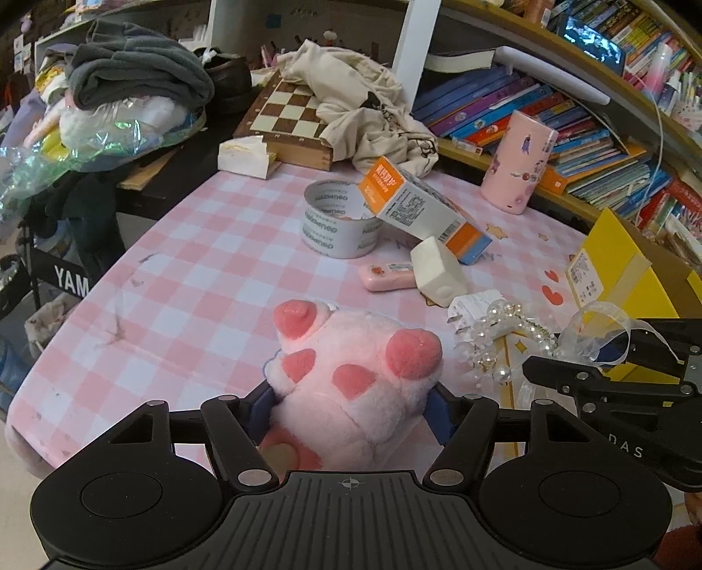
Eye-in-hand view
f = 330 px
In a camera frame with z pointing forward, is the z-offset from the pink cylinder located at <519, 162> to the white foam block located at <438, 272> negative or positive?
negative
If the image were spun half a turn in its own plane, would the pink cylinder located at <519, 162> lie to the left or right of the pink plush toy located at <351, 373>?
left
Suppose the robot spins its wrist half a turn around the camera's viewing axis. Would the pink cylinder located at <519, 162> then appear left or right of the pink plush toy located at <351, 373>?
left
